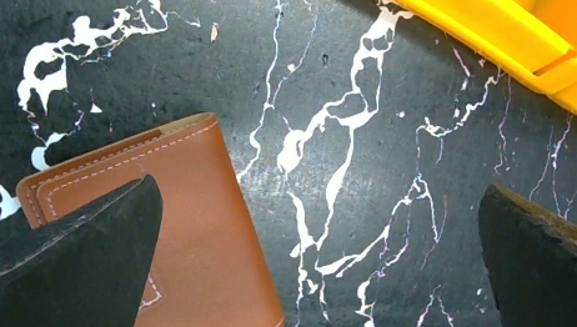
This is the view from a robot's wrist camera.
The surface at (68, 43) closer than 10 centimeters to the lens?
nope
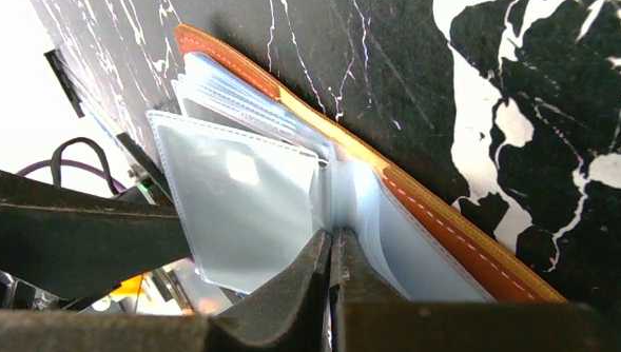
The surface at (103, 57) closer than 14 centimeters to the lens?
nope
